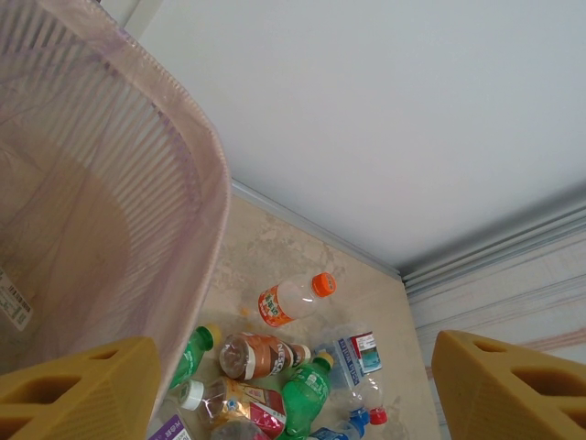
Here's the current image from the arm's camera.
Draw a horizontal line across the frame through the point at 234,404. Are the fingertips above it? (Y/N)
Y.
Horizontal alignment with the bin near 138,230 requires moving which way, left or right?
Hmm, left.
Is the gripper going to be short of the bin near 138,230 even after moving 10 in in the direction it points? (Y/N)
N
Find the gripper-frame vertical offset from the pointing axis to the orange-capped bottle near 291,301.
You'd move 24.8 cm down.
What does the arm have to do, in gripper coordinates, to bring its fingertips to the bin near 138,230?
Move the gripper 10.7 cm left, 4.5 cm down and 14.9 cm forward.
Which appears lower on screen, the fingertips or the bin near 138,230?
In the picture, the fingertips appear lower than the bin near 138,230.
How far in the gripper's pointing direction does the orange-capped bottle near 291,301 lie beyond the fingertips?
Something like 32.4 cm.
